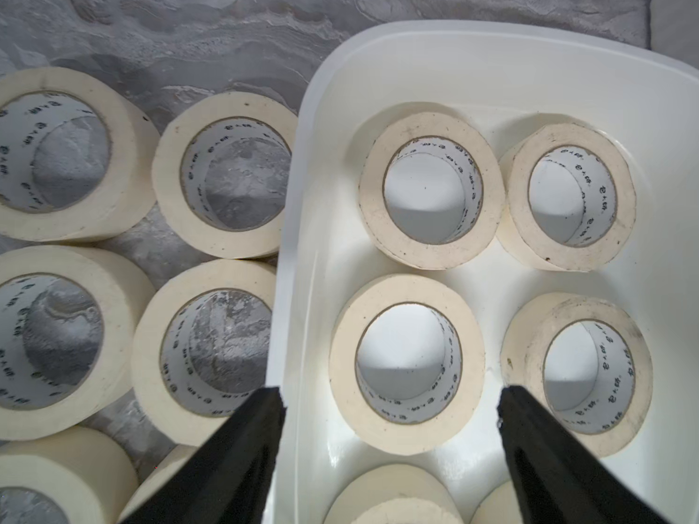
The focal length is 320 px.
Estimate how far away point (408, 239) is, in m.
0.238
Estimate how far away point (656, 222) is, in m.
0.284
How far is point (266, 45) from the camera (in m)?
0.278
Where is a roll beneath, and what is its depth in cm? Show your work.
Position in the image: (39, 98)
Edges: (46, 241), (58, 68)
Apparent size = √((58 − 46)² + (241 − 68)²) = 173 px
Actual size ≈ 11.4 cm
Depth = focal length × actual size / apparent size = 320 × 11.4 / 173 = 21.1 cm
